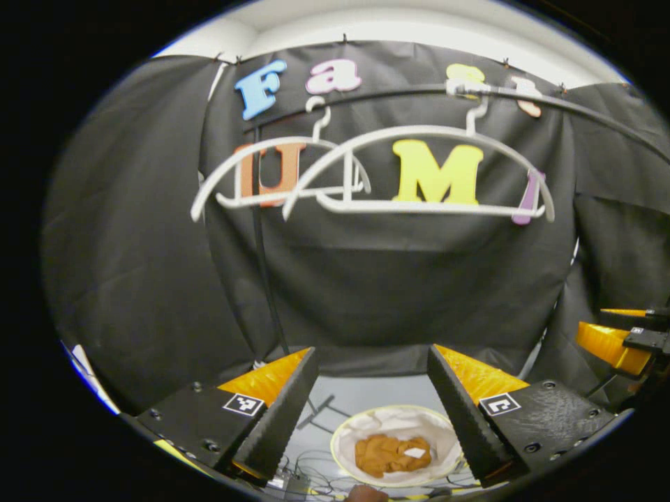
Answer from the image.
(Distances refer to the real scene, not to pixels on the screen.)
The straight-line distance between point (x=509, y=350) and point (x=380, y=178) is 115.2 centimetres.
The distance from the camera to point (x=300, y=334) is 97.6 centimetres.
Point (x=197, y=169) lies at a distance from point (x=485, y=374) of about 104.2 centimetres.
Along the camera's viewing axis, point (x=197, y=169) is 74.0 centimetres out.
